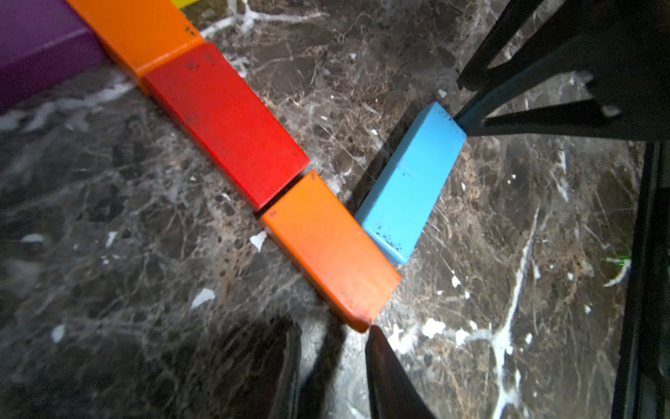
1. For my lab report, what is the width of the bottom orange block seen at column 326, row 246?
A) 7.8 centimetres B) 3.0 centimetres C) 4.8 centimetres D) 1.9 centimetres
B
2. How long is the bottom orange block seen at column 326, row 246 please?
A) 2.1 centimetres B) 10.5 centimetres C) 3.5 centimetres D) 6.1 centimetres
D
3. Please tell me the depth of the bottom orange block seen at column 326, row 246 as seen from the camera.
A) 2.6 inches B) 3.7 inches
B
